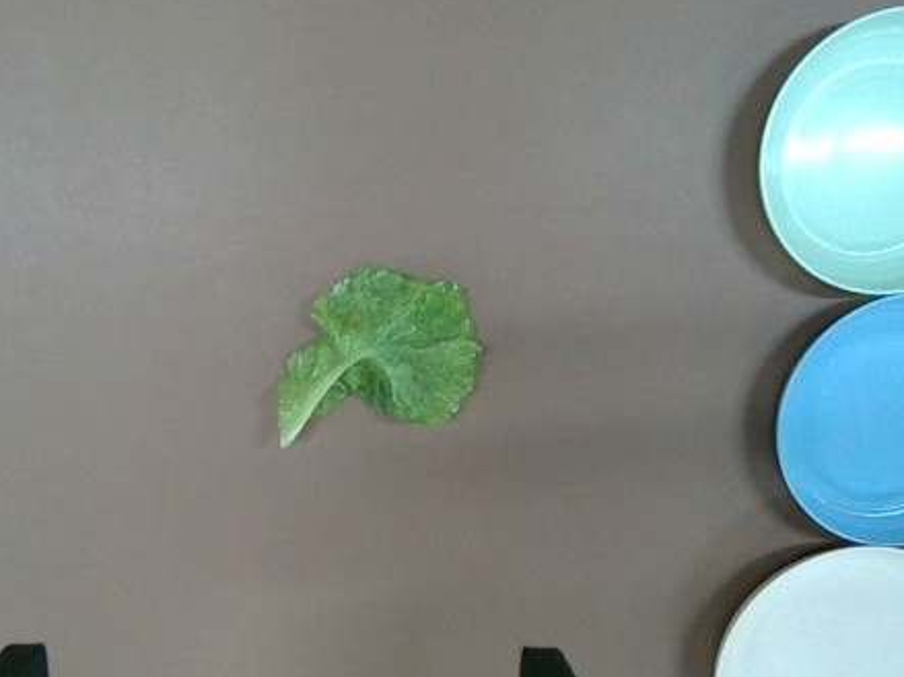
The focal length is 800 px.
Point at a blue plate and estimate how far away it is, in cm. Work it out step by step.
Position in the image: (888, 418)
Opposite edges: (880, 299), (880, 544)
Size in pixels = 544 - 299 = 245 px
Real size ≈ 19.4 cm
Distance = focal length · real size / size in pixels = 800 · 19.4 / 245 = 63.3 cm
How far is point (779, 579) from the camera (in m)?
0.63
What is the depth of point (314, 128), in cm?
58.3
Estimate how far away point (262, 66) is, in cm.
57.4
